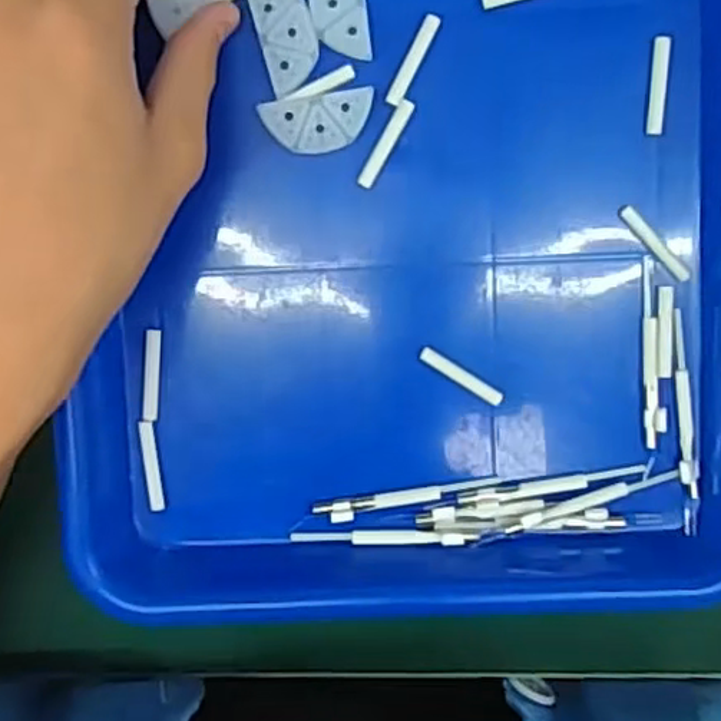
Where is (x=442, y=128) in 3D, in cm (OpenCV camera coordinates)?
(2.9, -8.4, 31.1)

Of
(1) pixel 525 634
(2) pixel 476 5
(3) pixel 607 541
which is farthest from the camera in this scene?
(1) pixel 525 634

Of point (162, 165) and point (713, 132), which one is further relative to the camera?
point (713, 132)

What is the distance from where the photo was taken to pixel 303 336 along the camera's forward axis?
32.6cm

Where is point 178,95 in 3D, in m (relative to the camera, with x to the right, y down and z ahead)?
(-0.058, -0.085, 0.276)

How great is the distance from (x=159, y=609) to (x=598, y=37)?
257 millimetres

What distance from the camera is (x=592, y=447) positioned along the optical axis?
328 millimetres

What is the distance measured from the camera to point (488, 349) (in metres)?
0.326

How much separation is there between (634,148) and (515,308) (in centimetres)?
7.2

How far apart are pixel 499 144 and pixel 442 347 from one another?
0.077 m

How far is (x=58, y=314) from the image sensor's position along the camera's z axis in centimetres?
24.9

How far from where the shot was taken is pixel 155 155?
261mm

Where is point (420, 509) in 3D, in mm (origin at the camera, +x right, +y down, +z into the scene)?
(23, 55, 332)

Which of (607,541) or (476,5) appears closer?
(476,5)

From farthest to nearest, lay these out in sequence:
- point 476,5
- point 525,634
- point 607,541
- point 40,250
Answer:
point 525,634, point 607,541, point 476,5, point 40,250

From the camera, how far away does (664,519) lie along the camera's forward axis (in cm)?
33.0

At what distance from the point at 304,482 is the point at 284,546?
0.026 meters

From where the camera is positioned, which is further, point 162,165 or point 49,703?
point 49,703

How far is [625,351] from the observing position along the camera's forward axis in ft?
1.063

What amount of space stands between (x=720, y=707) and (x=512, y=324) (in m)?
0.166

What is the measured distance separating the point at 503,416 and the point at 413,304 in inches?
2.11

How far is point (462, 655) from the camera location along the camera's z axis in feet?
1.219

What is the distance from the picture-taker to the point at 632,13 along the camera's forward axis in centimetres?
30.2
